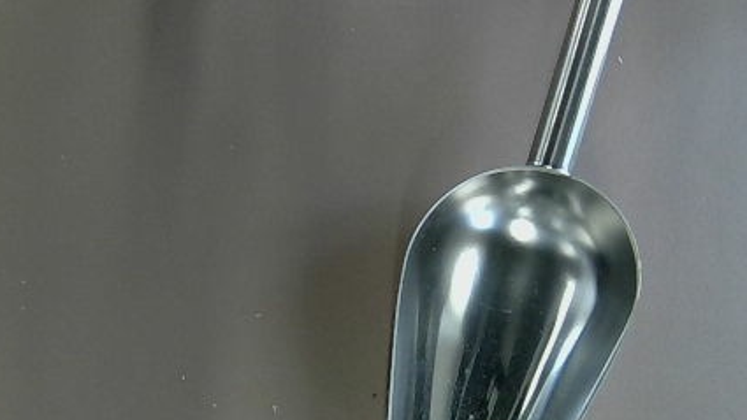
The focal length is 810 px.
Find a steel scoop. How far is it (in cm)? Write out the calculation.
Pixel: (521, 273)
Edges: (464, 181), (638, 268)
Size in pixels = √((638 − 464)² + (268 − 181)²) = 195 px
Actual size ≈ 8.0 cm
Distance from the camera = focal length × actual size / size in pixels = 810 × 8.0 / 195 = 33.2 cm
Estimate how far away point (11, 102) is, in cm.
36.6
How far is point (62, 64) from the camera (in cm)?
36.7
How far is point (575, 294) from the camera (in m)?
0.344
